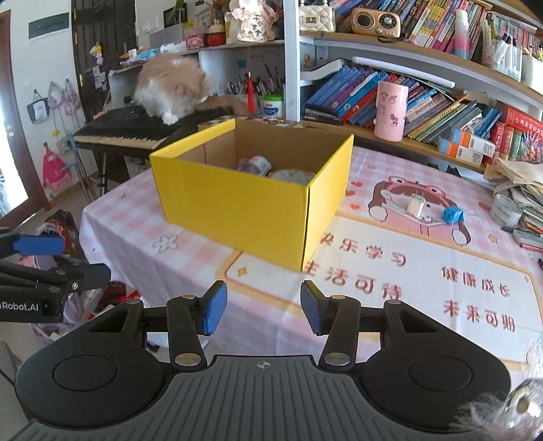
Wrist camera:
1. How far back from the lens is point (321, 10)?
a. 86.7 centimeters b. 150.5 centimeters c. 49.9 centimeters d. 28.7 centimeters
c
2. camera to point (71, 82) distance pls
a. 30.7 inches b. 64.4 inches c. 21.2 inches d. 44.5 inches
b
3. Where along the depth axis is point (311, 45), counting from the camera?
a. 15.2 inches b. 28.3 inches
b
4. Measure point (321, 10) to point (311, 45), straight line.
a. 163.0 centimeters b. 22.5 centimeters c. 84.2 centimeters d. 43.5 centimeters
b
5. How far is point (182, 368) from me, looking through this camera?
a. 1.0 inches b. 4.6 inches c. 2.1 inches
c
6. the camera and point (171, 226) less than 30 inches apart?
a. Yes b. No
a
